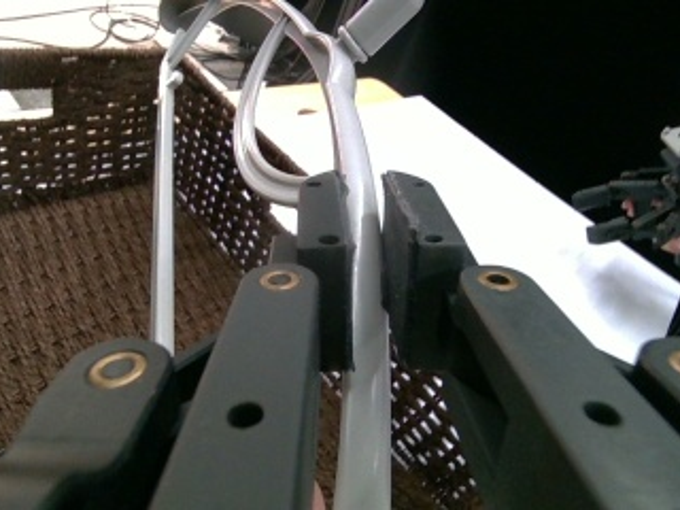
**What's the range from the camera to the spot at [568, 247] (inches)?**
Close to 23.9 in.

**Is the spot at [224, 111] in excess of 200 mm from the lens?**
Yes

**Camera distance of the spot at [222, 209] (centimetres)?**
Around 37.1 cm.

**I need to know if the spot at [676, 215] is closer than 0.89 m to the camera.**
Yes

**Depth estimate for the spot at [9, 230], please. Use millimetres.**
The camera is 320 mm from the spot at [9, 230].

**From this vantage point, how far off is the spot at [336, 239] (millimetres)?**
It's 90 mm away.

